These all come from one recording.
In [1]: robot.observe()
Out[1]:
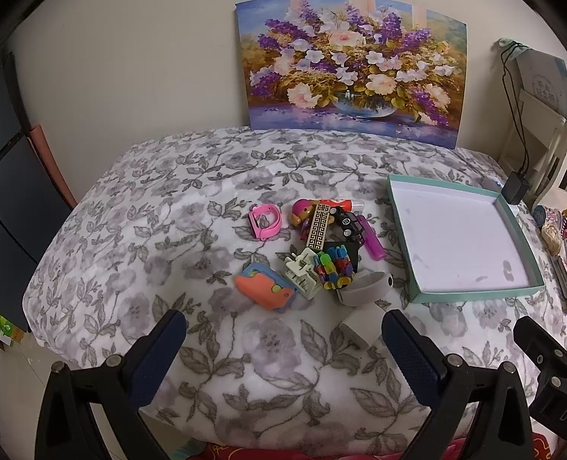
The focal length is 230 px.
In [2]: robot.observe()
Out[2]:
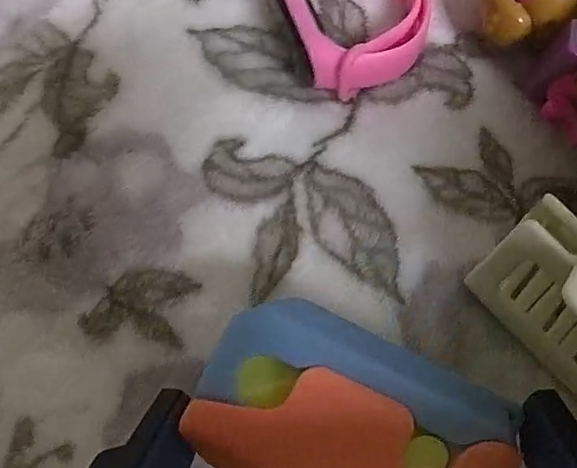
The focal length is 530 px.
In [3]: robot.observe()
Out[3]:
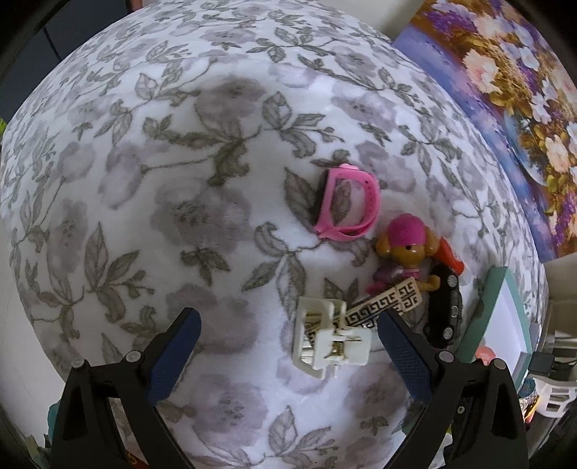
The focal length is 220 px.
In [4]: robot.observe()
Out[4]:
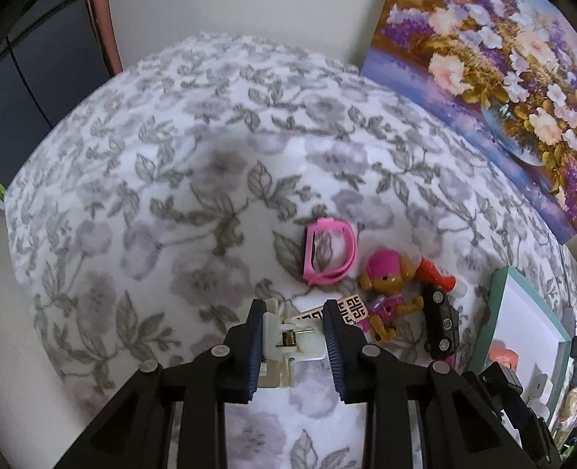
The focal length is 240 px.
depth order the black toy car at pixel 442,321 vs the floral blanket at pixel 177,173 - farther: The floral blanket
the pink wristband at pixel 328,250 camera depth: 0.221 meters
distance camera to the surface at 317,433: 0.150 meters
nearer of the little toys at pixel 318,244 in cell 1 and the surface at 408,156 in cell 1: The little toys at pixel 318,244 in cell 1
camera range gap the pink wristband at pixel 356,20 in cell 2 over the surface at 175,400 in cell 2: 0.060 meters
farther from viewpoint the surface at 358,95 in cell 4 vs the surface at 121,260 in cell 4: The surface at 358,95 in cell 4
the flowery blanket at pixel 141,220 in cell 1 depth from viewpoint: 0.397 meters
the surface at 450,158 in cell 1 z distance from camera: 0.470 meters
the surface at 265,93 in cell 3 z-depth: 0.172 meters
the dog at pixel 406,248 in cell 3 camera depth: 0.143 meters
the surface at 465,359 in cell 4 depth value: 0.178 meters
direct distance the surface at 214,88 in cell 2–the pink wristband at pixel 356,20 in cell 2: 0.053 meters
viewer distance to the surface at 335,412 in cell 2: 0.100 meters
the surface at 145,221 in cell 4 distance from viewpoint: 0.220 meters
